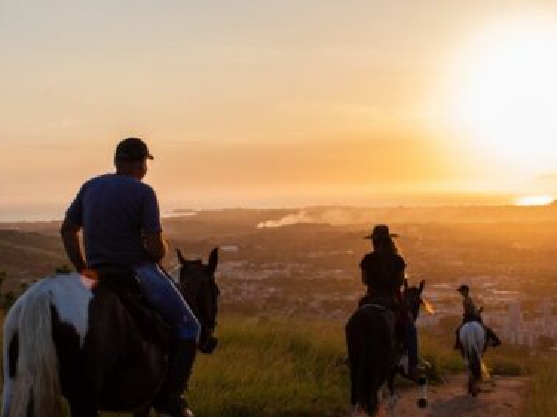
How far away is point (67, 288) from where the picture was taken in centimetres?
492

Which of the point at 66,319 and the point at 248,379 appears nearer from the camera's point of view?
the point at 66,319

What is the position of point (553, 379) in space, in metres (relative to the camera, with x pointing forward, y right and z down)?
(13.71, 5.49, 3.42)

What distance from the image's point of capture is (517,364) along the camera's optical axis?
68.2 ft

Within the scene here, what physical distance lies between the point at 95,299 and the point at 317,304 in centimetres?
6011

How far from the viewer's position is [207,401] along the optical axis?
999 centimetres

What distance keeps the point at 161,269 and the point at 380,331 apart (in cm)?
519

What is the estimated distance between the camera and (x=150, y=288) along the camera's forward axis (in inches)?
231

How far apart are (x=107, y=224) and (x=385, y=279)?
6.07m

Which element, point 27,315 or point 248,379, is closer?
point 27,315

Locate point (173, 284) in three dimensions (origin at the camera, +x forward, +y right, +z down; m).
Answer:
(6.04, -0.96, 0.69)

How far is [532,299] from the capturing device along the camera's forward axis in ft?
243

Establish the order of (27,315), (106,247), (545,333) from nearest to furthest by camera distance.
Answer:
(27,315)
(106,247)
(545,333)

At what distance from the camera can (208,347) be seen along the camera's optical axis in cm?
685

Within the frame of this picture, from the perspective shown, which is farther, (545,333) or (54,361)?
(545,333)

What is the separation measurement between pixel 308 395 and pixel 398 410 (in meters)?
2.27

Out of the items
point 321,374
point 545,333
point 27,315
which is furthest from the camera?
point 545,333

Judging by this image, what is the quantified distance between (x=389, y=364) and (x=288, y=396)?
1936mm

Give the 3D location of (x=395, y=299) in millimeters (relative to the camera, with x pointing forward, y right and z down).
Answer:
(11107, 1915, 1488)

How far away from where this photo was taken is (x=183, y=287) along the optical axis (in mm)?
6944

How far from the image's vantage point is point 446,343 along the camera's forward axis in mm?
22405

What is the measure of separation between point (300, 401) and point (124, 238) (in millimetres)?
6511

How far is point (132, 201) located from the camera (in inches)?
232
